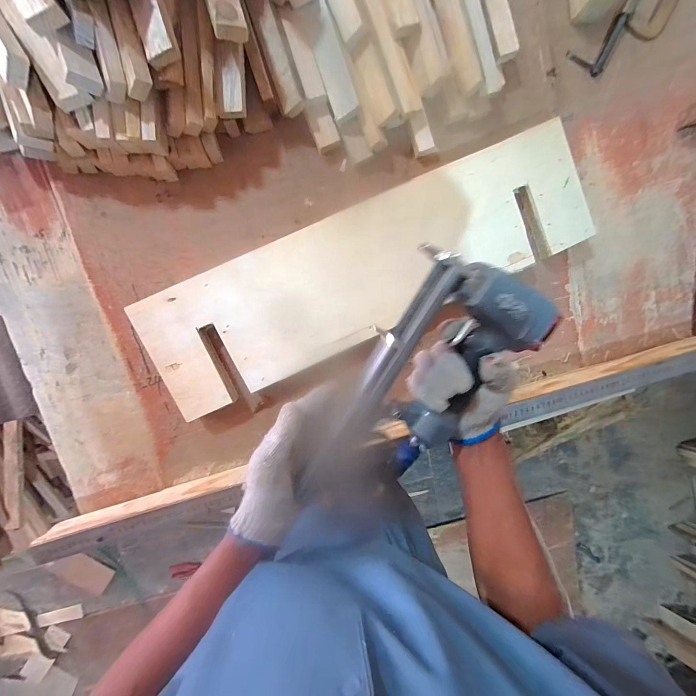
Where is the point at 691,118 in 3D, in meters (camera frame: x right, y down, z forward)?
(0.611, -0.409, 0.522)

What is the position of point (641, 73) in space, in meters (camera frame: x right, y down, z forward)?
(0.510, -0.477, 0.510)

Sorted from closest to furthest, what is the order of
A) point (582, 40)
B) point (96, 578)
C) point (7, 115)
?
point (7, 115) → point (582, 40) → point (96, 578)

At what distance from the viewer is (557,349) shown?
55.7 centimetres

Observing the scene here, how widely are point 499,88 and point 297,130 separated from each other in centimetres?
32.2

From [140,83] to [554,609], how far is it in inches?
29.48

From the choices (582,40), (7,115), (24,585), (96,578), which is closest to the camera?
(7,115)

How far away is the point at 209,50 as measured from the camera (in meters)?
0.381

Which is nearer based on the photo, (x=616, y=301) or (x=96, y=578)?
(x=616, y=301)

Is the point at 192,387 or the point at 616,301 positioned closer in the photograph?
the point at 192,387

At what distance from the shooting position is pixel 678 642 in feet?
5.119

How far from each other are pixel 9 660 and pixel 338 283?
2406 mm

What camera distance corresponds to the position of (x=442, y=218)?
46.1cm

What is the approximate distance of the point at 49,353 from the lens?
0.481 metres

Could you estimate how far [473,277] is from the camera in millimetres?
271

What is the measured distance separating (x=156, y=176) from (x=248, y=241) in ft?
0.500

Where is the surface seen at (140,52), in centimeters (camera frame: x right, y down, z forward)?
(-24.3, -34.6, 34.3)

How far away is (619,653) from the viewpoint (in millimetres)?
250

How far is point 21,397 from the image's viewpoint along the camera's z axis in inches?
19.46

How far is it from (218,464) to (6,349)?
0.392 metres

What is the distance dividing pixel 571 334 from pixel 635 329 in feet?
0.429

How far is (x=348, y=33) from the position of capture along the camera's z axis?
1.366 ft
